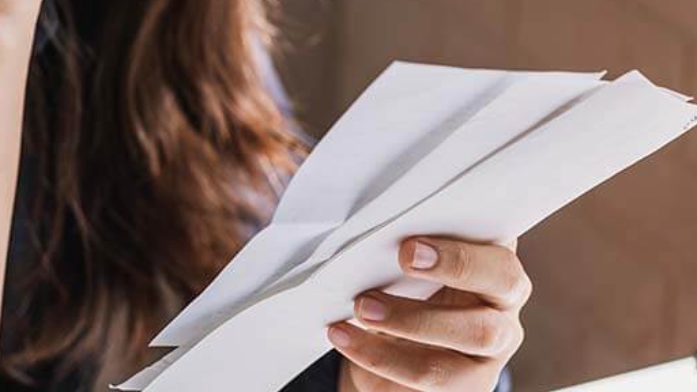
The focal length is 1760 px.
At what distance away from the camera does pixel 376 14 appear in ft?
6.60

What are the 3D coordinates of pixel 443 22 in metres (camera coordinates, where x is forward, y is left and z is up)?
(1.89, -0.10, 0.18)

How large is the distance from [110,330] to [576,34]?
651 mm

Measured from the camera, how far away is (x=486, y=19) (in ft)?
5.91

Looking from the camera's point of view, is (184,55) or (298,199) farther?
(184,55)

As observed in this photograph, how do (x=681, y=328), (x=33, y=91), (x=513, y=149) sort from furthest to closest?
(x=681, y=328), (x=33, y=91), (x=513, y=149)

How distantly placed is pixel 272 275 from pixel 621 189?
92cm

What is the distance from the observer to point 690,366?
1081 mm

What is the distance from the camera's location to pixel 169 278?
1180mm

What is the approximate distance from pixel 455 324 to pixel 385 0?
121 cm

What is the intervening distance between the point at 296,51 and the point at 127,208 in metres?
0.95

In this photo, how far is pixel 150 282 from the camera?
3.87ft

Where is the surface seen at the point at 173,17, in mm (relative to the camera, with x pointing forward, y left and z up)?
(1170, 116, 118)

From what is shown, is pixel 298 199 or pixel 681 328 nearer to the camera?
pixel 298 199

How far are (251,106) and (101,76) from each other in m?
0.11

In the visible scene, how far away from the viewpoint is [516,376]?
1.88 metres

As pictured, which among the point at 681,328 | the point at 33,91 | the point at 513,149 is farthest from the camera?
the point at 681,328

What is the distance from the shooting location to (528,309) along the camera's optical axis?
1.81m

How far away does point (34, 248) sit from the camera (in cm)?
115

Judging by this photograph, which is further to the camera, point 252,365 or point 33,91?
point 33,91

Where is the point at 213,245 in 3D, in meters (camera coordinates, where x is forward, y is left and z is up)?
(1.18, 0.09, -0.03)

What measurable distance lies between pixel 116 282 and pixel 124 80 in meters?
0.13

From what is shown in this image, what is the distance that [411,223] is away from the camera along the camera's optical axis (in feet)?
2.46
